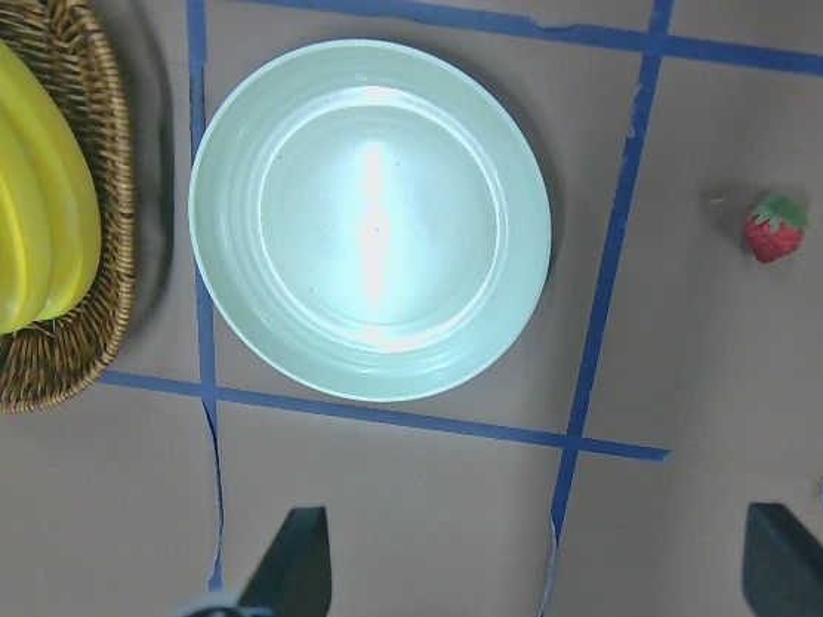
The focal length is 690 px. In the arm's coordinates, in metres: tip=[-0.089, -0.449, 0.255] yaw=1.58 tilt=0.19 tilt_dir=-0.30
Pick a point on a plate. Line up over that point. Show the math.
Plate: pixel (370, 206)
Where the gripper would land: (538, 263)
Gap right in the image ≈ -0.093 m
Gap up in the image ≈ 0.029 m
Image right, in the arm's axes = (cos(yaw), sin(yaw)) = (cos(1.58), sin(1.58)) = (-0.009, 1.000)
Image up, in the arm's axes = (-sin(yaw), cos(yaw)) = (-1.000, -0.009)
Move = gap right * image right + gap up * image up = -0.093 * (-0.009, 1.000) + 0.029 * (-1.000, -0.009) = (-0.028, -0.093) m
Target = tip + move = (-0.089, -0.449) + (-0.028, -0.093) = (-0.117, -0.542) m
Length of the move = sqrt((-0.028)^2 + (-0.093)^2) = 0.097 m
Lined up before moving (within 0.02 m)? 0.097 >= 0.02, so no
